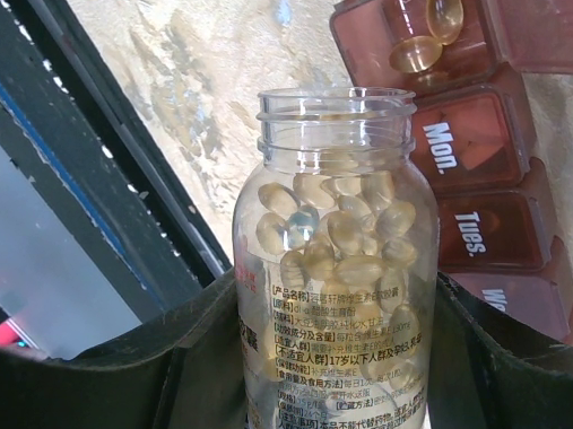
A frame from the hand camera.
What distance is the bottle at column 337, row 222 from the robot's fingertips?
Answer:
Something like 2.5 in.
